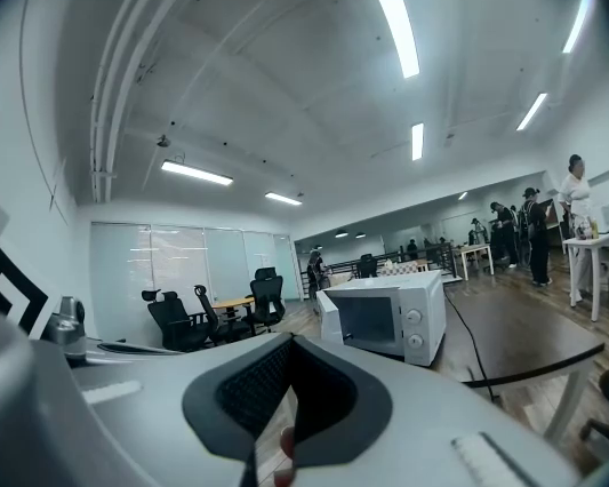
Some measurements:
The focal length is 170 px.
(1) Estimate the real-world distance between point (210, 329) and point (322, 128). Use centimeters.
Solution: 391.6 centimeters.
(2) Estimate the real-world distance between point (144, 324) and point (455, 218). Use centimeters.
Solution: 804.3 centimeters.
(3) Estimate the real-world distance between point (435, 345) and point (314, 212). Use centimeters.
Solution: 536.1 centimeters.
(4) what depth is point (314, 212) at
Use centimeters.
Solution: 560.7 centimeters.
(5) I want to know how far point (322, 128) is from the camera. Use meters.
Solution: 3.041 meters.
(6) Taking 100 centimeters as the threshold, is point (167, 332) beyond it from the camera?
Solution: Yes.
